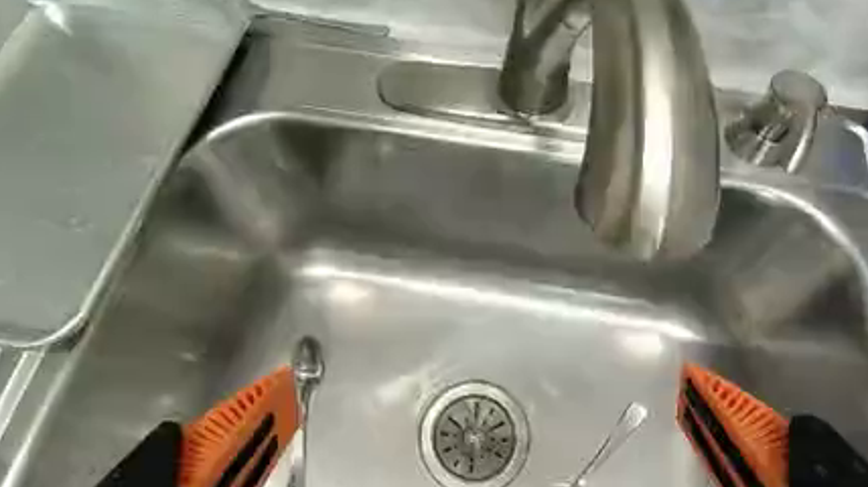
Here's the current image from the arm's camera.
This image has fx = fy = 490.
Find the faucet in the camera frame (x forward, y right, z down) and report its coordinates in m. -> 0.162, 0.057, -0.030
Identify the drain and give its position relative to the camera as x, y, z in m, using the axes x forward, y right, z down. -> 0.518, -0.012, 0.173
